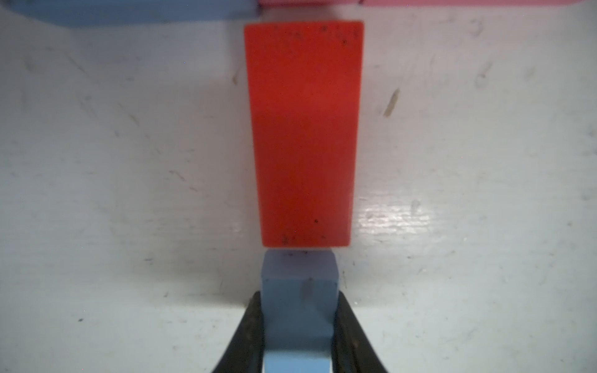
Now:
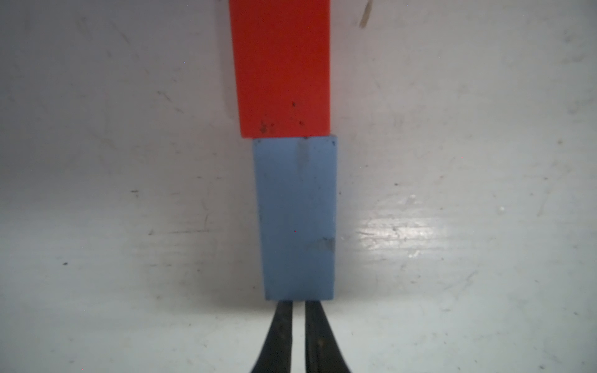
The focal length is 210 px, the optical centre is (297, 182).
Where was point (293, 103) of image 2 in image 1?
[318, 218]
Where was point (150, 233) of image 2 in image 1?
[160, 300]
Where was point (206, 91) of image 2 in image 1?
[220, 179]
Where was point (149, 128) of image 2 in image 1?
[157, 210]
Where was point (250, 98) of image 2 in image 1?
[271, 210]
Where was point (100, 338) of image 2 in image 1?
out of view
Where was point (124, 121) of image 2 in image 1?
[130, 202]
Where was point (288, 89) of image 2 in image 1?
[313, 204]
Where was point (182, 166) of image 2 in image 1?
[193, 245]
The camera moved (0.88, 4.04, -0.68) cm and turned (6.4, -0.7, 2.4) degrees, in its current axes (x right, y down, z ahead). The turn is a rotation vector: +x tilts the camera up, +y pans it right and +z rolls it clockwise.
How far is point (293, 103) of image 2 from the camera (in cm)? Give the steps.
In image 1: (318, 218)
Lens distortion: small
Corrected for the turn = (318, 218) rotated by (-6.4, 0.7, -2.4) degrees = (323, 242)
Shift in y = 242 - 103 = 139 px
Pixels from centre = 242 - 182 = 60 px
Depth = (focal length * move down - pixels from centre * move ahead) / shift = (210 * 4.04 - 60 * (-0.68)) / 139 = (848.4 - (-40.8)) / 139 = 889.2 / 139 = 6.4 cm
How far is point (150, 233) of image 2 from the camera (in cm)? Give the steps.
In image 1: (160, 300)
Lens distortion: small, but non-square pixels can throw off triangulation
Depth: about 9.5 cm
